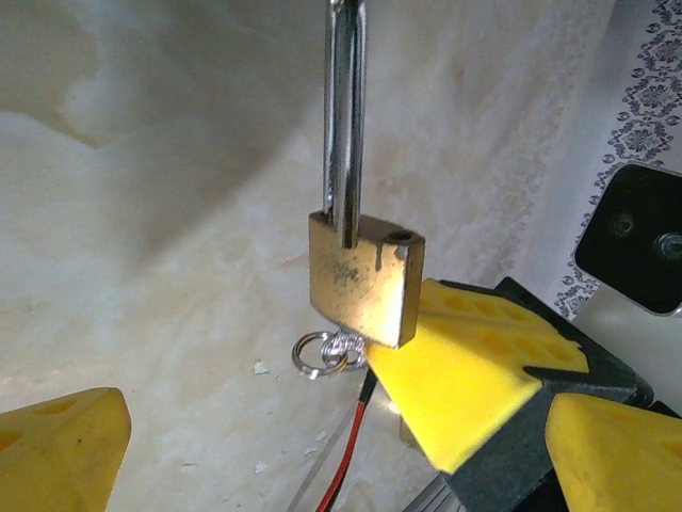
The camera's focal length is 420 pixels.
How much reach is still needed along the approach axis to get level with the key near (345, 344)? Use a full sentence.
The key near (345, 344) lies ahead of the gripper tips, along the gripper axis, by 0.019 m.
